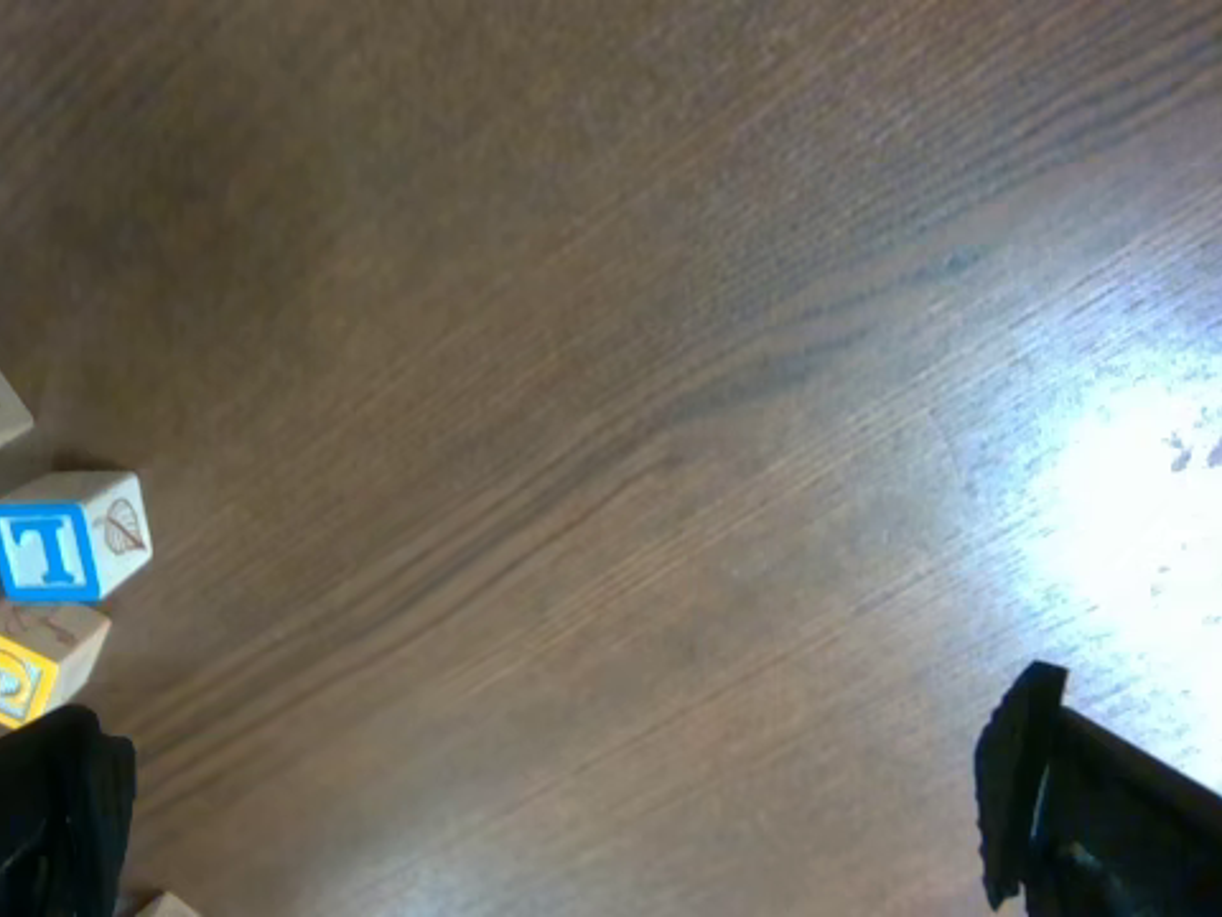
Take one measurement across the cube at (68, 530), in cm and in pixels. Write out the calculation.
Real size ≈ 3.9 cm
Opposite edges: (57, 476), (84, 600)
Size in pixels = √((84 − 57)² + (600 − 476)²) = 127 px
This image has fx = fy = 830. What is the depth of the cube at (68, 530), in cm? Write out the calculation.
Depth = focal length × real size / size in pixels = 830 × 3.9 / 127 = 25.5 cm
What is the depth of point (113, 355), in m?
0.248
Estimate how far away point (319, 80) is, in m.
0.222
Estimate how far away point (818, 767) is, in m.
0.270
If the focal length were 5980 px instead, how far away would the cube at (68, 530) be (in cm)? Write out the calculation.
Depth = focal length × real size / size in pixels = 5980 × 3.9 / 127 = 183.6 cm
